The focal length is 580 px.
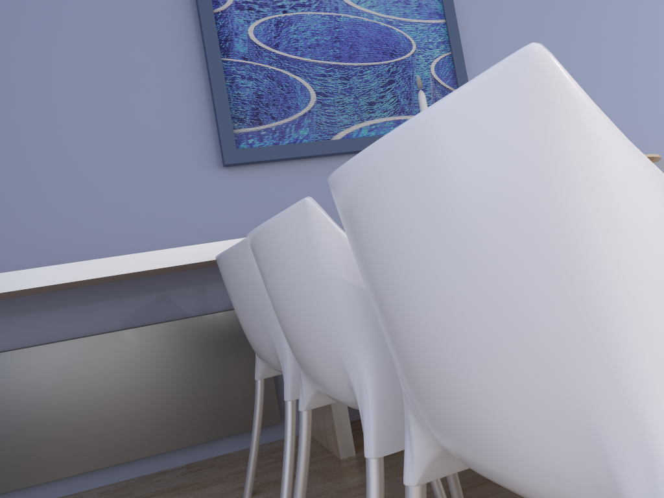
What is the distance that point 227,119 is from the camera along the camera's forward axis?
2.45 metres

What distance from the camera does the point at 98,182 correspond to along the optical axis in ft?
7.67

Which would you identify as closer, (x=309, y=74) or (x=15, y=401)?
(x=15, y=401)

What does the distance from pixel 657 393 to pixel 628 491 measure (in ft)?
0.25

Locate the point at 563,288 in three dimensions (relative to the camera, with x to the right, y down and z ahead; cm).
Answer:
(16, 3, 41)

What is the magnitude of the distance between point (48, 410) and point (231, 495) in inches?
31.2

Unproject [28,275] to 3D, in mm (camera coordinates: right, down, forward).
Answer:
(-957, 83, 1815)

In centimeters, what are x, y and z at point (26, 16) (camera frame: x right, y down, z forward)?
(-123, -93, 231)

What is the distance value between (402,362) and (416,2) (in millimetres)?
2553

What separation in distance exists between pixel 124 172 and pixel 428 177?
2.14 meters

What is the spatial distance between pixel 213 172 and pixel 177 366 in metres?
0.83

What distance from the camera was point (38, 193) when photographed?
2.27m

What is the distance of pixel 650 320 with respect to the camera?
0.39 meters

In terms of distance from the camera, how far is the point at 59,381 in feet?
7.07

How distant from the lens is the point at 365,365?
0.93 m

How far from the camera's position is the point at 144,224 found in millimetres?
2377

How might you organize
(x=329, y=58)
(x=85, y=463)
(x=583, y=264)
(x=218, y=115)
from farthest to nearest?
(x=329, y=58) → (x=218, y=115) → (x=85, y=463) → (x=583, y=264)

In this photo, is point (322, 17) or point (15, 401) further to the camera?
point (322, 17)

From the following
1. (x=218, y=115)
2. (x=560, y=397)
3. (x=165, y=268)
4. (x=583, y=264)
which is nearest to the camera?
(x=583, y=264)

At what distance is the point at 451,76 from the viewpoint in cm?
281

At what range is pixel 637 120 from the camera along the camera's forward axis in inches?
127

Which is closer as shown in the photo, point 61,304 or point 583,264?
point 583,264

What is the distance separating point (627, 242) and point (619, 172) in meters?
0.05
